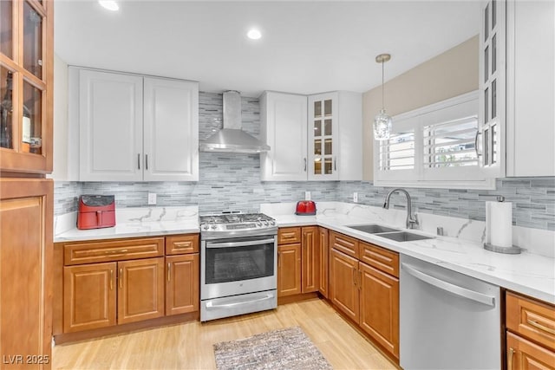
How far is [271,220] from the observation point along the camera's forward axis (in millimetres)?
2764

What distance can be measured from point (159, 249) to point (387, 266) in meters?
1.92

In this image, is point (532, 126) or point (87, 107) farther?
point (87, 107)

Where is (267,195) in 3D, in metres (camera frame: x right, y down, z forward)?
(-0.13, 0.14, 3.43)

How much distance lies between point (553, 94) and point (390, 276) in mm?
1355

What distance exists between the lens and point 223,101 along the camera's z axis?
10.3 ft

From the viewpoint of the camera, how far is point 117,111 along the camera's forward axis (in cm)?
254

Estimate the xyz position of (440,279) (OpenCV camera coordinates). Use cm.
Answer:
(95, 55, 152)

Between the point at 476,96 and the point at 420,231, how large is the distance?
3.77ft

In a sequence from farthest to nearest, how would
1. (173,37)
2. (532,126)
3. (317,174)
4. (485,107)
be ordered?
(317,174) → (173,37) → (485,107) → (532,126)

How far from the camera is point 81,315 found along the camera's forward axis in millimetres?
2145

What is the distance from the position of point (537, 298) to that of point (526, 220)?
801 mm

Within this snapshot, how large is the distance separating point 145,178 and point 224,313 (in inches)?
60.9

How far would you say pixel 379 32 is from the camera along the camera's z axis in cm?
188

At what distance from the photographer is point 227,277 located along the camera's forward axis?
255cm

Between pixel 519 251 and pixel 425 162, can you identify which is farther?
pixel 425 162

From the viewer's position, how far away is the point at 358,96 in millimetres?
3215

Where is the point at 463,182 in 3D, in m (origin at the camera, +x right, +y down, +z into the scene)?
(1.43, -0.02, 2.02)

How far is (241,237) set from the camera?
8.46 feet

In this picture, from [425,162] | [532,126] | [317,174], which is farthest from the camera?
[317,174]

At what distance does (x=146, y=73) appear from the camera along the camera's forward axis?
2605 millimetres

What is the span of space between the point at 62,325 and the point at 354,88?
358 cm
